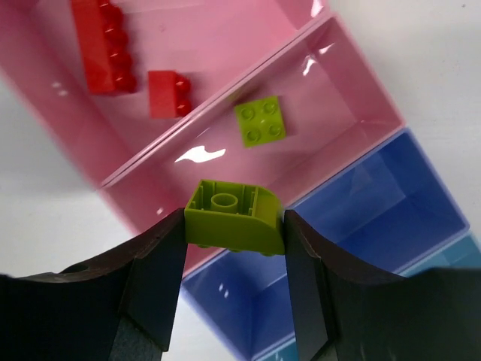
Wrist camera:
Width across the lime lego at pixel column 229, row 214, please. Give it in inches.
The width across the lime lego at pixel column 229, row 214 works out to 1.7 in.
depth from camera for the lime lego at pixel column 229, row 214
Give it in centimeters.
The lime lego at pixel column 229, row 214 appears at a camera distance of 13.0 cm.
